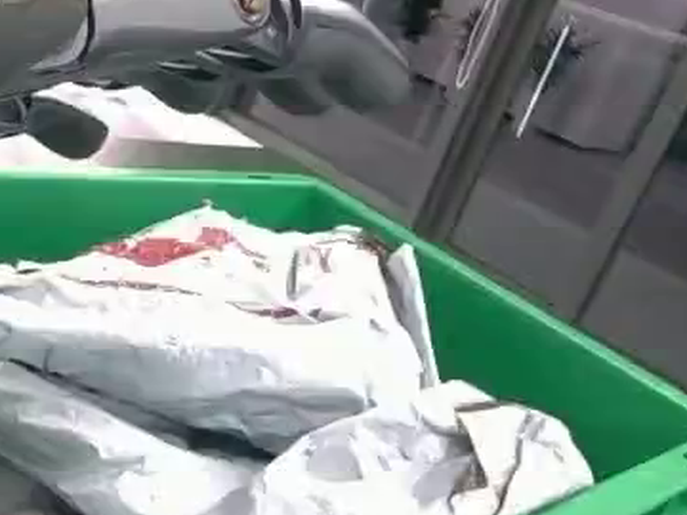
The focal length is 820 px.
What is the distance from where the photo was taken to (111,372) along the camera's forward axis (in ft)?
0.849

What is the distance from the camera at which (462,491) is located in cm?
22.0

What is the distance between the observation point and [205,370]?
10.37 inches

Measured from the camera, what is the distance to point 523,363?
39.7 centimetres

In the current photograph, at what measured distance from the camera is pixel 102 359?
25.8cm

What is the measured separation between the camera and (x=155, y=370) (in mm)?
261

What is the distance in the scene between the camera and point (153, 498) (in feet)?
0.785

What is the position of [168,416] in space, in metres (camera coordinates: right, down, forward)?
(-0.059, 0.053, 0.267)

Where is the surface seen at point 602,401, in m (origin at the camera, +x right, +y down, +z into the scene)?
(0.110, 0.063, 0.375)

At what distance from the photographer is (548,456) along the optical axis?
23.4cm

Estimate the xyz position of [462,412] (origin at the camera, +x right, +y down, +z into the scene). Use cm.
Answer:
(3.1, 4.3, 23.1)

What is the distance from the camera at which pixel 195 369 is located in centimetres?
26.3
